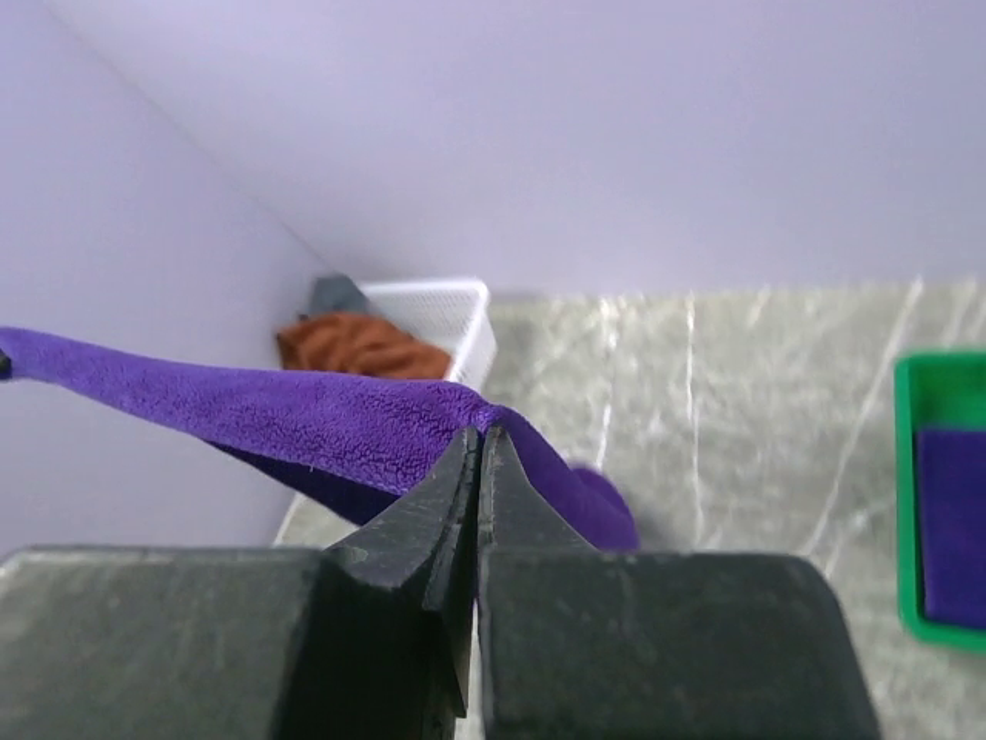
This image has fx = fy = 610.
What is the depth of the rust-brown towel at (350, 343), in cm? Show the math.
Actual size ≈ 26.6 cm
Edges: (277, 337), (445, 352)
Size in pixels = √((445 - 277)² + (352 - 337)²) = 169 px
Distance = focal length × actual size / size in pixels = 610 × 26.6 / 169 = 96.0 cm
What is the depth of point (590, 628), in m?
0.031
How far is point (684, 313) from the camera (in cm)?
75.7
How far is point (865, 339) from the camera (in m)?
0.626
